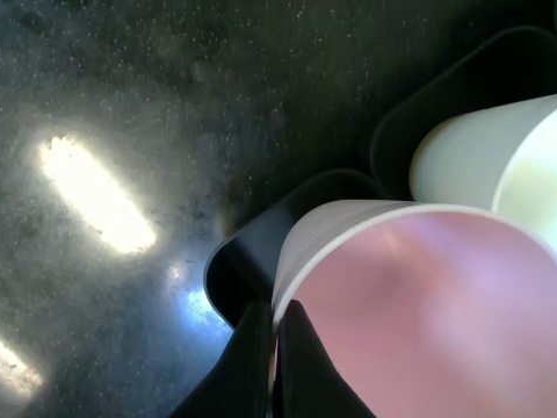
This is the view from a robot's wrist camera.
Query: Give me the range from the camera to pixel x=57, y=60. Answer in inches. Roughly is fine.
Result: Estimated at 7 in.
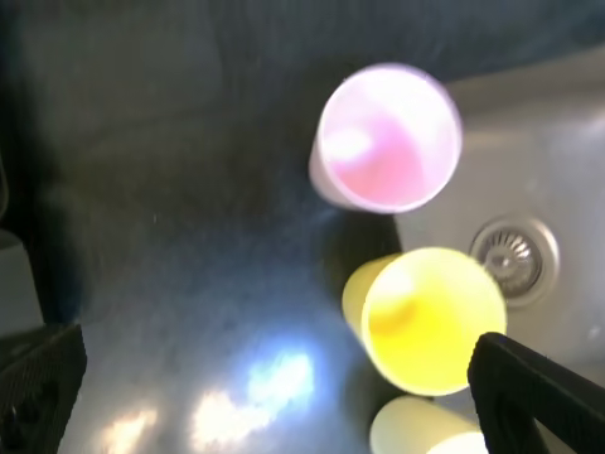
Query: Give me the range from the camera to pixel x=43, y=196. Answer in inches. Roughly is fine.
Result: Estimated at 10 in.
